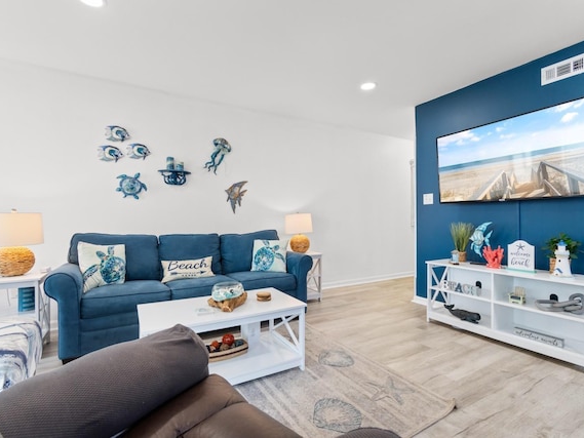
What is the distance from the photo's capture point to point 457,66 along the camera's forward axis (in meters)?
2.91

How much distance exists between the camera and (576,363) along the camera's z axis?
2.19m

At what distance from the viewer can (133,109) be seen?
337cm

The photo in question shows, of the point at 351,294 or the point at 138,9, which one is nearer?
the point at 138,9

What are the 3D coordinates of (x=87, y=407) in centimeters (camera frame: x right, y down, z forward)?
(-40, 37, 61)

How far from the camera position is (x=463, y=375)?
6.91 ft

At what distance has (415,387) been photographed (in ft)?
6.41

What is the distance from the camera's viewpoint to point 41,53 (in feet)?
8.88

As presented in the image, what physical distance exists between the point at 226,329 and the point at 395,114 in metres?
3.44

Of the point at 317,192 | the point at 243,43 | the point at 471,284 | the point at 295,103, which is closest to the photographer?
the point at 243,43

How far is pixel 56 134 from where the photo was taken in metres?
3.05

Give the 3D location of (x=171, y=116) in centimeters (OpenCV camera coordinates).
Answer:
(-138, -118, 357)

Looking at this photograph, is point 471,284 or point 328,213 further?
point 328,213

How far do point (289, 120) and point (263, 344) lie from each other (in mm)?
3092

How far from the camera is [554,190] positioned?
101 inches

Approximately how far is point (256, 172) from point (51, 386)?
362cm

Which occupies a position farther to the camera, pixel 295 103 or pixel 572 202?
pixel 295 103

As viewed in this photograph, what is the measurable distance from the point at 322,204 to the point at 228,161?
1.55 m

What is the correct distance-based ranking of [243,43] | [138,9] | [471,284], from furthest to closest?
[471,284]
[243,43]
[138,9]

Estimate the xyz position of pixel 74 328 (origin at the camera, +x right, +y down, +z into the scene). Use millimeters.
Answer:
(-1580, 797, 2250)

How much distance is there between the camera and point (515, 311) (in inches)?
111

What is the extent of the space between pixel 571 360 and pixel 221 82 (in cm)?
380

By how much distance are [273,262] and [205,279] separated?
770 mm
